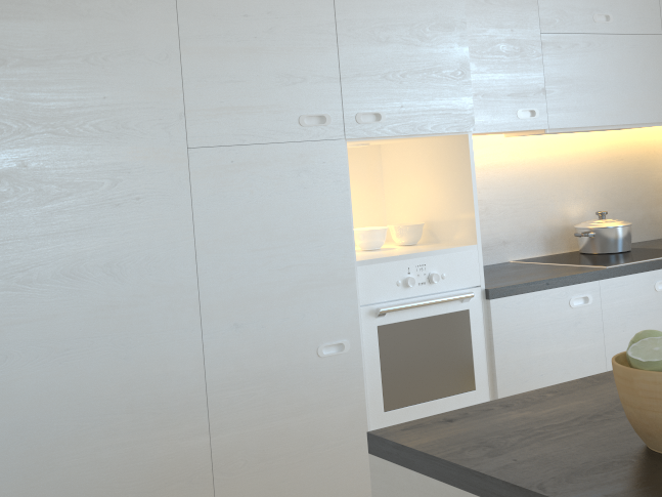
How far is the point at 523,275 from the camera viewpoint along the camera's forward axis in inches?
152

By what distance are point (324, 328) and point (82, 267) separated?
88 centimetres

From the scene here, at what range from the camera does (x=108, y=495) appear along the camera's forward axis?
107 inches

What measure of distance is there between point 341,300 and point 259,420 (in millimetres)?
490

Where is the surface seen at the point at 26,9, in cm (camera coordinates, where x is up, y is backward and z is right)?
(69, -252, -88)

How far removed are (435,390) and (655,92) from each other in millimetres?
1931

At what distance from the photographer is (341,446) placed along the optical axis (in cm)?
317

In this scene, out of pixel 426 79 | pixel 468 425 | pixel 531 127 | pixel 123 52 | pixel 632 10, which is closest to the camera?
pixel 468 425

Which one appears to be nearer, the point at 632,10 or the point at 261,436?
the point at 261,436

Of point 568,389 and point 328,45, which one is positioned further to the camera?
point 328,45

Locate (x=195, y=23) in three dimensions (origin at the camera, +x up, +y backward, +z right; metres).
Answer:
(0.72, -2.82, -0.43)

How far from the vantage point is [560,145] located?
14.9 feet

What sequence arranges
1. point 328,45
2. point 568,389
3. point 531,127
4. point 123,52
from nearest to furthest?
point 568,389 → point 123,52 → point 328,45 → point 531,127

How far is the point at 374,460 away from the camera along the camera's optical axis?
173 cm

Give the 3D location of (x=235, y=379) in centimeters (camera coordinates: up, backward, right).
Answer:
(-42, -294, -31)

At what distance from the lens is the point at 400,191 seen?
387 centimetres

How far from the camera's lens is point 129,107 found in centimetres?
271

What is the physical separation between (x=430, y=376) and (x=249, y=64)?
52.1 inches

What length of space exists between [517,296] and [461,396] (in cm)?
45

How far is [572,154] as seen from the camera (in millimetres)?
4603

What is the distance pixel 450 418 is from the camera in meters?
1.80

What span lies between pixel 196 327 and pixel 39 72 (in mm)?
921
